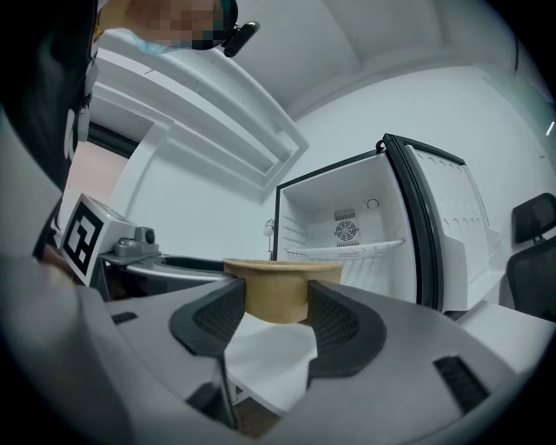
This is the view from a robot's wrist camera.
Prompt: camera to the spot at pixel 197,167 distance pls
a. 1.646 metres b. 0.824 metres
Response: b

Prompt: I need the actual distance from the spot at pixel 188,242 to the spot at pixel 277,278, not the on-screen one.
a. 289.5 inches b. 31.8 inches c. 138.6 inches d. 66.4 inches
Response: b

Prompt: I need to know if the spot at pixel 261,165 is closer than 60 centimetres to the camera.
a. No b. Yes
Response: a

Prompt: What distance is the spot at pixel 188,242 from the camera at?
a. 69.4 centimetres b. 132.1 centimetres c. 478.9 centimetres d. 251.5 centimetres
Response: a

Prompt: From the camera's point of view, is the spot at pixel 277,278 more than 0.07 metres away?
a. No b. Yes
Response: b

